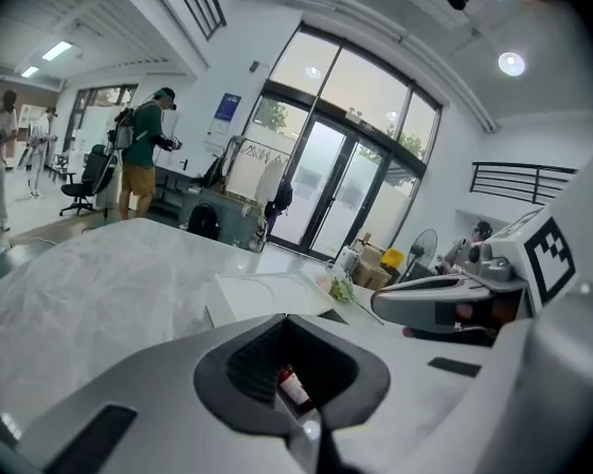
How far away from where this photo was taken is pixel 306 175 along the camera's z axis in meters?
2.646

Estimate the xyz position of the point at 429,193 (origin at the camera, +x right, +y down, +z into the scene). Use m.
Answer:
(2.614, -0.851, 2.612)

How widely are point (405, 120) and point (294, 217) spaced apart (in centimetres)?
298.9

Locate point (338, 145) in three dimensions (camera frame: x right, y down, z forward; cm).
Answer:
(74.7, -159.7, 254.4)

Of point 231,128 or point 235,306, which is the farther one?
point 231,128

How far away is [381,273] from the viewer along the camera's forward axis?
7.919 ft

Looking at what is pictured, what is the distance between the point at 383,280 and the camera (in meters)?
2.454

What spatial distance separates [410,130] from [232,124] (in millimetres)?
3349

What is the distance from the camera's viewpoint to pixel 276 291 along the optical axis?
31.9 centimetres

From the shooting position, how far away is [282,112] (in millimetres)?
2287

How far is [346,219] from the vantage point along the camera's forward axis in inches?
116.11

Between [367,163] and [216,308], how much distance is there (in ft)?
10.513

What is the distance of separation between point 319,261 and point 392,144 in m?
2.651

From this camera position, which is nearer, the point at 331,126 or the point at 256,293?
the point at 256,293

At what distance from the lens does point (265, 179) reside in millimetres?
2349

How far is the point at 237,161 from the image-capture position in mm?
2368

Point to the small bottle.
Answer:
[292, 387]

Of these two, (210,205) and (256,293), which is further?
(210,205)
